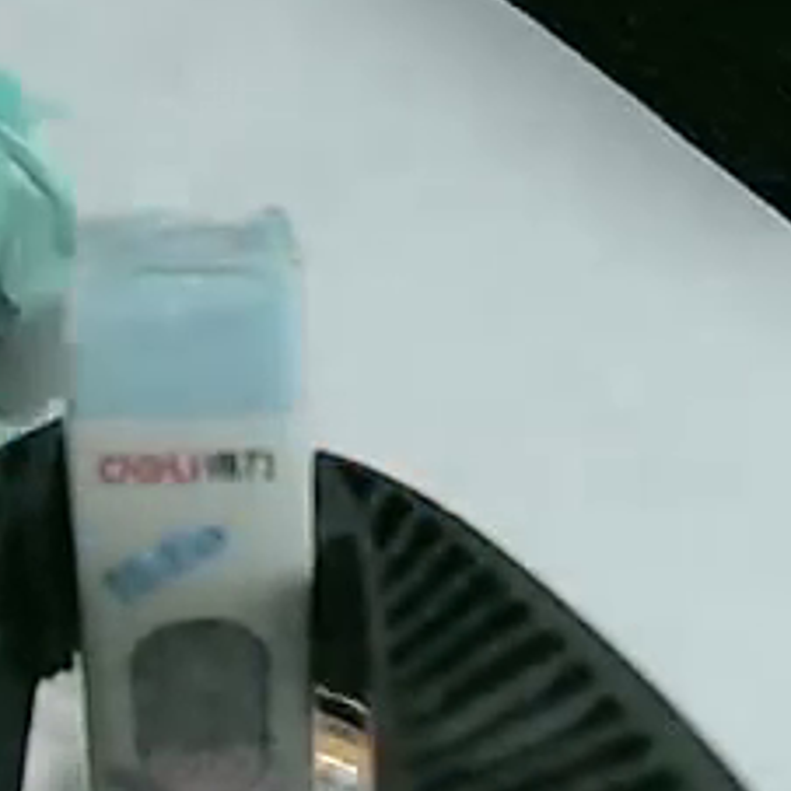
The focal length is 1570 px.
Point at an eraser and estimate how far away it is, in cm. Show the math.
Position in the image: (183, 407)
Edges: (82, 632), (309, 619)
Apparent size = √((309 − 82)² + (632 − 619)²) = 227 px
Real size ≈ 1.8 cm
Distance from the camera = focal length × real size / apparent size = 1570 × 1.8 / 227 = 12.4 cm
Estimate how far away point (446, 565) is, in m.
0.120
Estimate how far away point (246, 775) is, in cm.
12.9
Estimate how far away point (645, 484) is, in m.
0.455
